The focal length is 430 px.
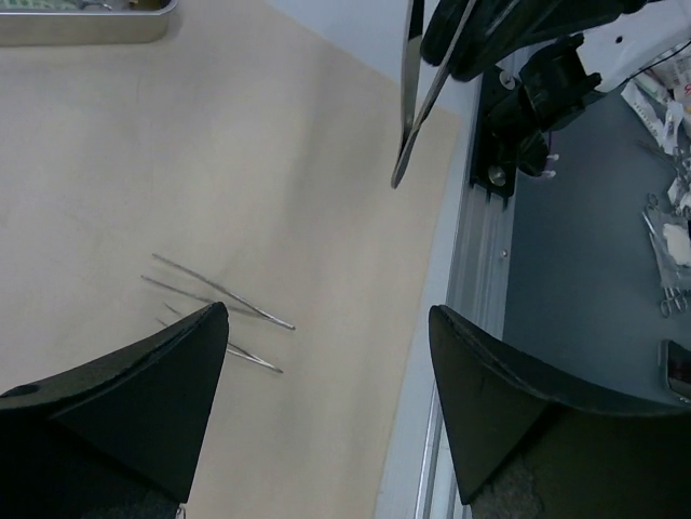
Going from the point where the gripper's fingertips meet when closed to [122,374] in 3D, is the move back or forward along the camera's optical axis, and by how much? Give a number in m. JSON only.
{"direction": "back", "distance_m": 0.065}

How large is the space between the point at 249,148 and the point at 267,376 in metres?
0.220

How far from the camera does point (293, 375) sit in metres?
0.390

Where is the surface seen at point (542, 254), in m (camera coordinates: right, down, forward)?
(0.273, -0.013, 0.580)

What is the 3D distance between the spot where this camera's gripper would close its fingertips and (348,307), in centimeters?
28.0

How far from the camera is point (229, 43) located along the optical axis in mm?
437

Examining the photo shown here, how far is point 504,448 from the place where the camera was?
80 mm

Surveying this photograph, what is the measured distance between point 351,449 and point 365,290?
0.154m

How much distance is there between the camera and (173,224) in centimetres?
37.3

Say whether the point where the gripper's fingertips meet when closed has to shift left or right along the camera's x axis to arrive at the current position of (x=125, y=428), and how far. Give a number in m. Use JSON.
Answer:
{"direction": "left", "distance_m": 0.037}

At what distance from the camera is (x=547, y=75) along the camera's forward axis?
0.476 m

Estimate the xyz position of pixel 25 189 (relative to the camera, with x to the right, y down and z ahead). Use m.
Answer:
(-0.251, -0.059, 0.331)

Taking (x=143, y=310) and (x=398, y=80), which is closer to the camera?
(x=143, y=310)

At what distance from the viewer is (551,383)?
0.079 meters

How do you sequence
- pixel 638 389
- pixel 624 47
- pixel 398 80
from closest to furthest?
pixel 624 47 < pixel 398 80 < pixel 638 389

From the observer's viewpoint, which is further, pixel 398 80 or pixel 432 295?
pixel 398 80

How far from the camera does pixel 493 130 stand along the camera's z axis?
1.861 feet

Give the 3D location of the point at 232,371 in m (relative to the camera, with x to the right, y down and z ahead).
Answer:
(-0.096, 0.093, 0.367)

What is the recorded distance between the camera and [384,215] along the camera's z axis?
47.3cm

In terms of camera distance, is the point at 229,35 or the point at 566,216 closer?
the point at 229,35

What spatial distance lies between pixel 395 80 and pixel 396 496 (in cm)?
46.8

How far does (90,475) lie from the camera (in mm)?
70

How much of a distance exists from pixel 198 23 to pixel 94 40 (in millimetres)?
102

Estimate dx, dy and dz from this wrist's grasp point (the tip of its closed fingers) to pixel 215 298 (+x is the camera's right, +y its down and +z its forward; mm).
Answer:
(-108, 13, 226)

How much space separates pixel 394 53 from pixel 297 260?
0.309m

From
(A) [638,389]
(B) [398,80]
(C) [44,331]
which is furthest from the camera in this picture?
(A) [638,389]

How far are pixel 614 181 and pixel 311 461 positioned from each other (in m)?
0.651
